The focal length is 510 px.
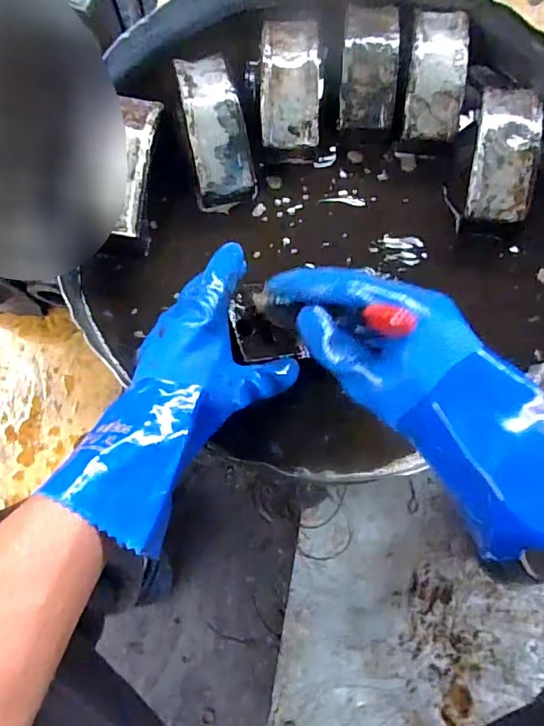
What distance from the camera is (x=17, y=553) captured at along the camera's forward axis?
297 mm

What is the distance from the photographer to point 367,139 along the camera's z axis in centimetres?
58.2

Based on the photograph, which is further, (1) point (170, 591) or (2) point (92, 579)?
(1) point (170, 591)

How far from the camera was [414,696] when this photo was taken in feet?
2.415

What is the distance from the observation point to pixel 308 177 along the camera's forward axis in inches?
22.67

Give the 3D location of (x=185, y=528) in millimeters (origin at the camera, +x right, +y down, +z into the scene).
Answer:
(-136, 261, 801)

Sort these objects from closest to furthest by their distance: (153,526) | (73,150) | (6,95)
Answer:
(153,526) < (73,150) < (6,95)

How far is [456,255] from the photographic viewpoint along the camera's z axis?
1.823ft

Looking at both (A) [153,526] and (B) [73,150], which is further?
(B) [73,150]

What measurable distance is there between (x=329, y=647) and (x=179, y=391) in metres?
0.563

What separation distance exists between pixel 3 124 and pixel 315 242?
509mm

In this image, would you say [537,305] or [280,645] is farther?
[280,645]

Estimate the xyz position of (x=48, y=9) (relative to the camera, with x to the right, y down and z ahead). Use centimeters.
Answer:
(-27.7, -43.8, 62.7)

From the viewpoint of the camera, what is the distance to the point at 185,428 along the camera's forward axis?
365 mm

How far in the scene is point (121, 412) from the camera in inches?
14.69

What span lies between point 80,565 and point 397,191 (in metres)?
0.483

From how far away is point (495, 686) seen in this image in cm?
74.2

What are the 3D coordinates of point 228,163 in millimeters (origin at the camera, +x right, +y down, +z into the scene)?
(-46, -212, 538)

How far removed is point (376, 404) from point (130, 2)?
2.456 ft

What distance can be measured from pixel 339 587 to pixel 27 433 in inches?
23.01

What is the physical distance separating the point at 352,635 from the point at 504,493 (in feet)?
1.871

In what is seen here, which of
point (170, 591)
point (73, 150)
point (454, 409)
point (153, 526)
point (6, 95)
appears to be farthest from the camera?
point (170, 591)

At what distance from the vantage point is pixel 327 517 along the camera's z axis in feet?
2.583
